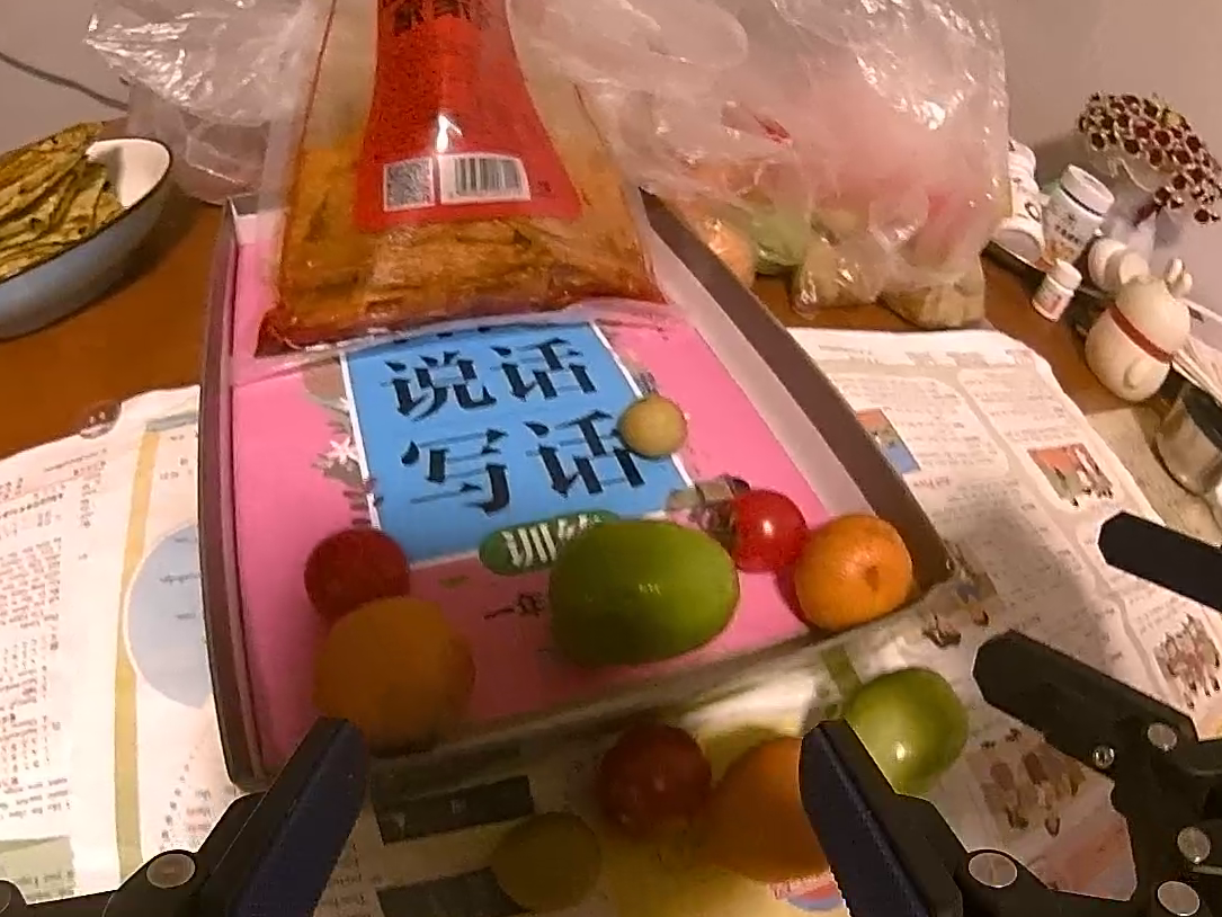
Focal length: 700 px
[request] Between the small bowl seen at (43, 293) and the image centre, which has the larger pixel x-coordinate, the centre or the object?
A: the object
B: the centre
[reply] B: the centre
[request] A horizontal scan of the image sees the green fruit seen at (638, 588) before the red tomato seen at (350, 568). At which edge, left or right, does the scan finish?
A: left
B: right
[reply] A: left
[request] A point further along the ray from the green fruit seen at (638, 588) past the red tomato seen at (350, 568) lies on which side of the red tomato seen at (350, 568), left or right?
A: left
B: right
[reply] A: left
